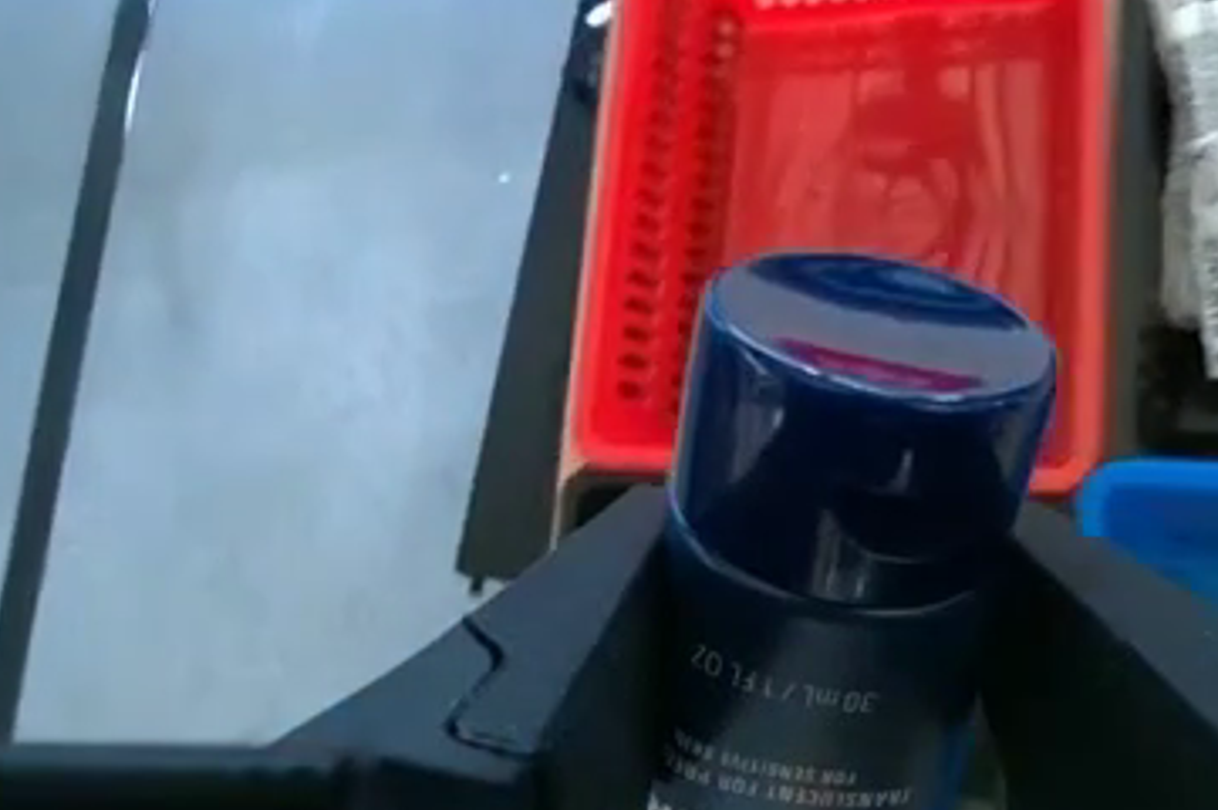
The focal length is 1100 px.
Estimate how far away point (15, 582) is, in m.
1.458
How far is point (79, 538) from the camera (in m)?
1.439
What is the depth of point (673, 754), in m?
0.093
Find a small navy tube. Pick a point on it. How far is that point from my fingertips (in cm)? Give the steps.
Where the fingertips would meet: at (816, 536), depth ≈ 11.0 cm
Small navy tube: at (875, 372), depth ≈ 7.9 cm
Forward = object depth − fingertip depth = 7.9 − 11.0 = -3.1 cm
Right of the fingertips ≈ 0.1 cm
Down from the fingertips ≈ -1.7 cm
Total distance = √(forward² + right² + down²) = √((-3.1)² + 0.1² + (-1.7)²) = 3.5 cm
